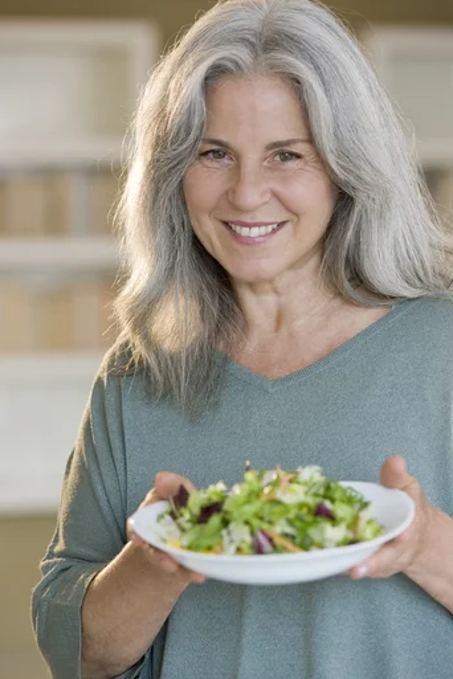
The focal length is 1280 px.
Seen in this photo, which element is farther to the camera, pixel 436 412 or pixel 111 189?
pixel 111 189

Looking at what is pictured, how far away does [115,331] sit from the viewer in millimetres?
4807

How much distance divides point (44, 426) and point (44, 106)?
4.31ft

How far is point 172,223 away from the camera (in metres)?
1.89

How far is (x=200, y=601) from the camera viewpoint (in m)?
1.73

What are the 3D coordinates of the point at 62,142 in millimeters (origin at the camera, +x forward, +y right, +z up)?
(5006, -635, 767)

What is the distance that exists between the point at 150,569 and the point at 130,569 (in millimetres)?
35

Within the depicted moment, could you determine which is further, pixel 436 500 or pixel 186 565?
pixel 436 500

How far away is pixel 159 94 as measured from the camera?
1.81 m

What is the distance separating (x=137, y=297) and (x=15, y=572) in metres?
3.56

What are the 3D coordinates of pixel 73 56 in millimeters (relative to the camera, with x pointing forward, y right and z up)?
(5116, -607, 1124)

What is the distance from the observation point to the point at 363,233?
1.79 m

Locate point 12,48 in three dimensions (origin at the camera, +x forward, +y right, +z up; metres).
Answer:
(5.06, -0.84, 1.14)

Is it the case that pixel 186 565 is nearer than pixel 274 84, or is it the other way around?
pixel 186 565

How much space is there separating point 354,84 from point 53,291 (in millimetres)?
3582

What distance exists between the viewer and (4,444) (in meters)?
5.33

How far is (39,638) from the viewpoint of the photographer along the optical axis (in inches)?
71.1

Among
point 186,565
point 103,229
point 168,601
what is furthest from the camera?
point 103,229

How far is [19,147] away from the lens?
16.4 feet

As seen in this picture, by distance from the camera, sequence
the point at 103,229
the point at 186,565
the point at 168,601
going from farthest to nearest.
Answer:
the point at 103,229 → the point at 168,601 → the point at 186,565

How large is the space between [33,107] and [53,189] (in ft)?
1.13

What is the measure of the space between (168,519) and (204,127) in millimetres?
547

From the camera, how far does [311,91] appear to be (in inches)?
65.6
